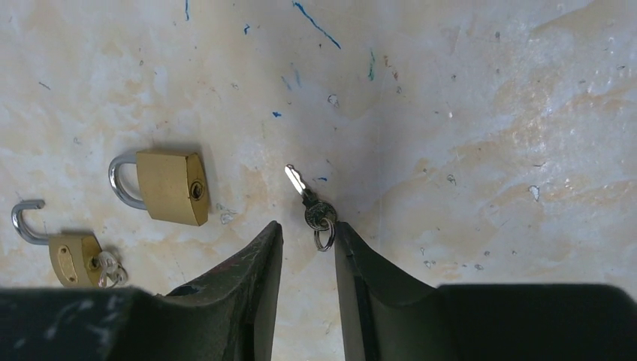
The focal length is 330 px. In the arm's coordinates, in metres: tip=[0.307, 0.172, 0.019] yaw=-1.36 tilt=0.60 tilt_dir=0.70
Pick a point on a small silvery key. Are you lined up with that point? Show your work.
Small silvery key: pixel (321, 217)
Spot straight below the gripper: (312, 224)
Offset right in the image ~ 0.005 m
Offset up in the image ~ 0.003 m
Image right, in the arm's axes = (cos(yaw), sin(yaw)) = (cos(-1.36), sin(-1.36)) = (0.209, -0.978)
Image up, in the arm's axes = (-sin(yaw), cos(yaw)) = (0.978, 0.209)
Move = offset right * image right + offset up * image up = 0.005 * (0.209, -0.978) + 0.003 * (0.978, 0.209) = (0.004, -0.004) m
New position = tip + move = (0.307, 0.172) + (0.004, -0.004) = (0.311, 0.168) m
Distance to move = sqrt(0.004**2 + (-0.004)**2) = 0.006 m
Lined up (within 0.02 m)? 0.006 < 0.02, so yes
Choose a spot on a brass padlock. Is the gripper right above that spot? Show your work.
Brass padlock: pixel (73, 250)
Spot straight below the gripper: (312, 224)
Offset right in the image ~ -0.154 m
Offset up in the image ~ -0.040 m
Image right, in the arm's axes = (cos(yaw), sin(yaw)) = (cos(-1.36), sin(-1.36)) = (0.209, -0.978)
Image up, in the arm's axes = (-sin(yaw), cos(yaw)) = (0.978, 0.209)
Move = offset right * image right + offset up * image up = -0.154 * (0.209, -0.978) + (-0.040) * (0.978, 0.209) = (-0.071, 0.142) m
New position = tip + move = (0.307, 0.172) + (-0.071, 0.142) = (0.236, 0.314) m
Distance to move = sqrt((-0.071)**2 + 0.142**2) = 0.159 m
Lined up (within 0.02 m)? 0.159 >= 0.02, so no
